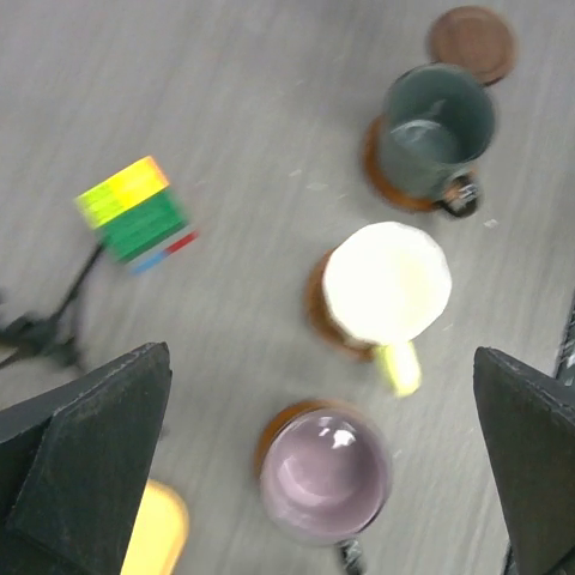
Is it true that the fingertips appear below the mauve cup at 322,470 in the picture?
No.

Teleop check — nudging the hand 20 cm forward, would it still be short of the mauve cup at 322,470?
No.

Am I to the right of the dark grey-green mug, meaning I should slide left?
No.

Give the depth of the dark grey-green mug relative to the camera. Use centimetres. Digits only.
48.5

